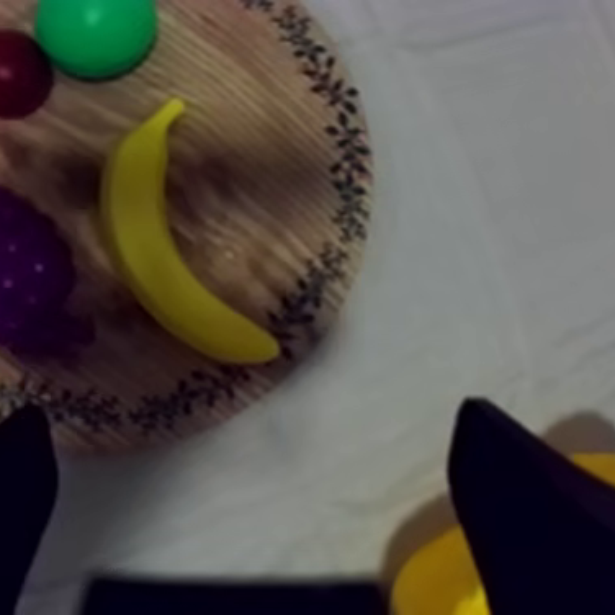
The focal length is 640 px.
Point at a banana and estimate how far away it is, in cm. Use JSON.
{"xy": [197, 316], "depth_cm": 30.9}
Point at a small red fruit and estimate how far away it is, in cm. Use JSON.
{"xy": [5, 69], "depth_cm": 28.0}
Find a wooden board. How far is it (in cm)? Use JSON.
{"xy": [269, 174], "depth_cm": 35.0}
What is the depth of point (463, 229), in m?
0.38
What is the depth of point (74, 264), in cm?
32.8
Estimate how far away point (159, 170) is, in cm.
31.2
